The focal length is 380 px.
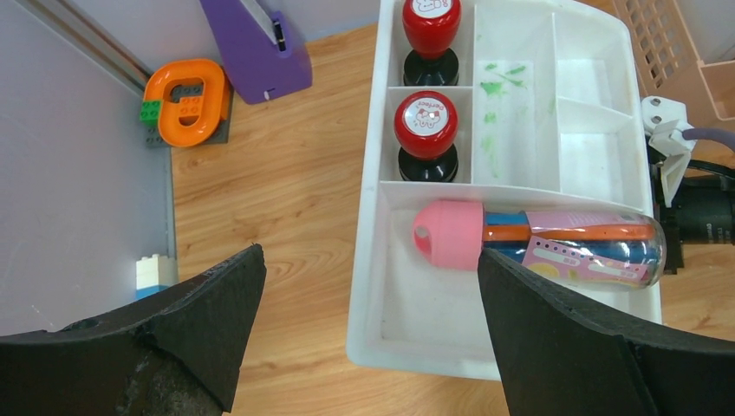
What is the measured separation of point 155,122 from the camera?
54.3cm

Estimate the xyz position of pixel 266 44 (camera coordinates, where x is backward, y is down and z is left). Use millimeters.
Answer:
(-471, -211, 136)

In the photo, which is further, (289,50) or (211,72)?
(211,72)

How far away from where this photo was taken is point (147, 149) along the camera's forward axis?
0.556m

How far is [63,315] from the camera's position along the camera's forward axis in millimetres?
379

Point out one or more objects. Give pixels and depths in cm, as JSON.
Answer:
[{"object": "purple dispenser", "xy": [256, 48], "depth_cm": 47.2}]

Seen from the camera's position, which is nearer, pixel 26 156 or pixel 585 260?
pixel 585 260

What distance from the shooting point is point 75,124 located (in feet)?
1.464

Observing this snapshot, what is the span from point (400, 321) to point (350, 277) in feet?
0.745

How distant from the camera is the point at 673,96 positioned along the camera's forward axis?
422 mm

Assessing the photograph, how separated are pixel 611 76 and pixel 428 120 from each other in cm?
16.0

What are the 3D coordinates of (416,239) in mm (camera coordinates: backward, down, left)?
(-236, 18, -27)

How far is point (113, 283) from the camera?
0.449 metres

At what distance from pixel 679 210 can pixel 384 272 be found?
0.241 m

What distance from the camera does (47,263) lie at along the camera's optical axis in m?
0.374

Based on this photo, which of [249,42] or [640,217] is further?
[249,42]

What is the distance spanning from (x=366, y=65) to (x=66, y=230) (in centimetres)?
42.3

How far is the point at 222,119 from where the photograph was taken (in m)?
0.541
